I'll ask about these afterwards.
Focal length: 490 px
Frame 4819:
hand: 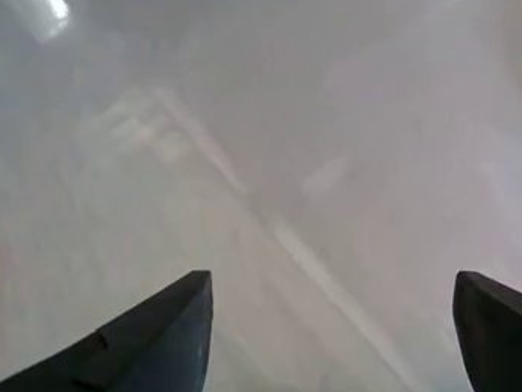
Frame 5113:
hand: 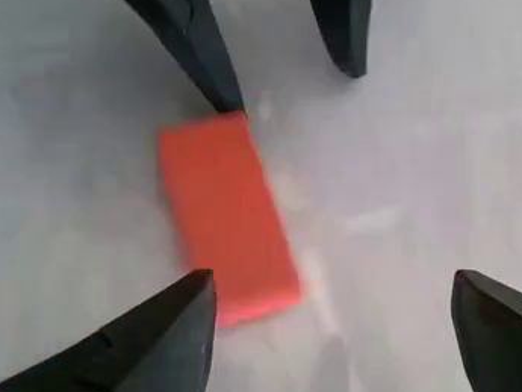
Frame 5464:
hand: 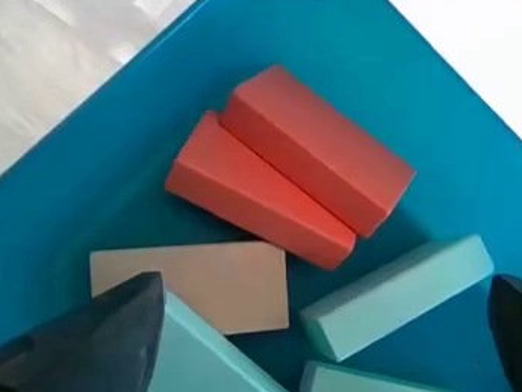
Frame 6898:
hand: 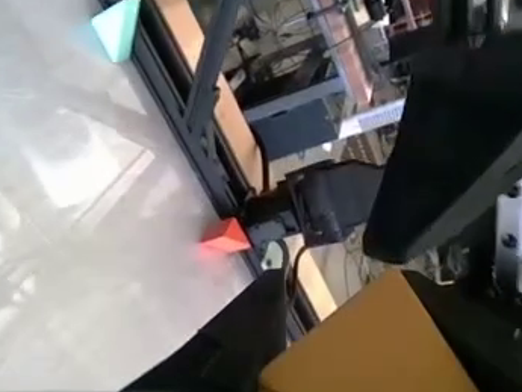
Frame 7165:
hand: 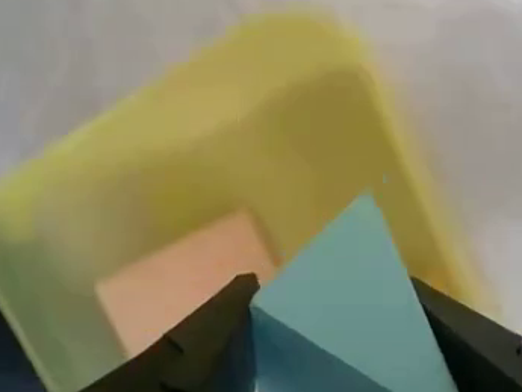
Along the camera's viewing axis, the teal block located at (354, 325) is 7.8 cm out.
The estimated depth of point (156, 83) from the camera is 19.2 cm.
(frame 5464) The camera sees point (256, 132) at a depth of 14.7 cm.
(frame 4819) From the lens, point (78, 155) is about 28.7 cm away.
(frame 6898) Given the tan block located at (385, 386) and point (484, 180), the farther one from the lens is point (484, 180).
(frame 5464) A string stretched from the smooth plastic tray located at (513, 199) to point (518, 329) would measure 5.5 cm.
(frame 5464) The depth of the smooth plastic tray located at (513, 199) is 13.8 cm.
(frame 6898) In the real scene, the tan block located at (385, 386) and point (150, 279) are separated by 38.4 cm, point to point.
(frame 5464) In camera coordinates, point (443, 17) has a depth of 20.0 cm.
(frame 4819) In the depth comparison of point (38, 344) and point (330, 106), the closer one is point (38, 344).
